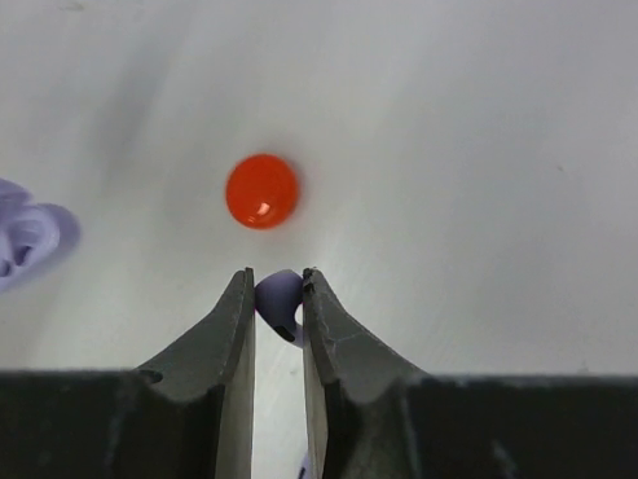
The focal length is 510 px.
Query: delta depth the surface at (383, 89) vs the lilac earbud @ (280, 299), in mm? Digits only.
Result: 178
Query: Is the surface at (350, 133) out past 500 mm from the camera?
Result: no
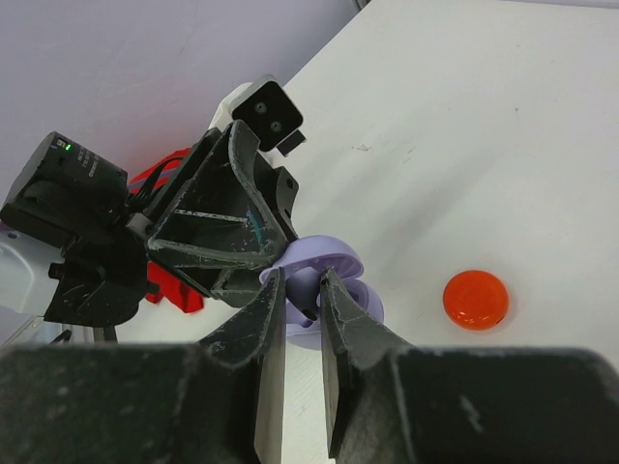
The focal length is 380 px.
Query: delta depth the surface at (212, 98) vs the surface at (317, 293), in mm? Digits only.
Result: 511
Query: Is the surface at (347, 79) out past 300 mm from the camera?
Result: yes
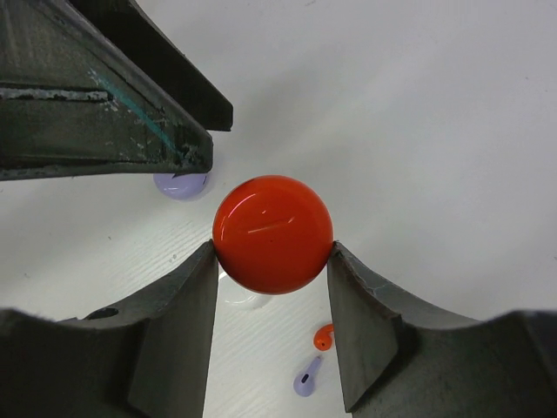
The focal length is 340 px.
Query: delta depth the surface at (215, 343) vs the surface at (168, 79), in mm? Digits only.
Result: 133
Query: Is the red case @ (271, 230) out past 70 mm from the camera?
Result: yes
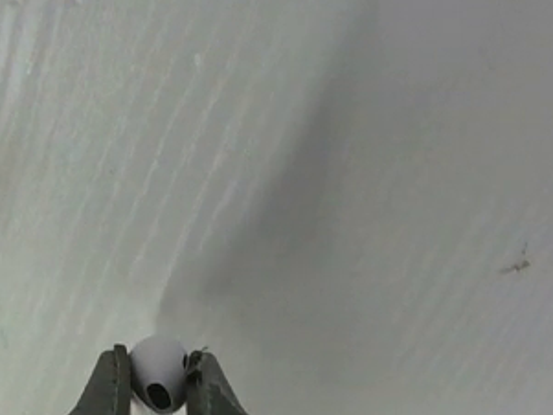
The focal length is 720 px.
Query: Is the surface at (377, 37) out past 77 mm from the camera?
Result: yes
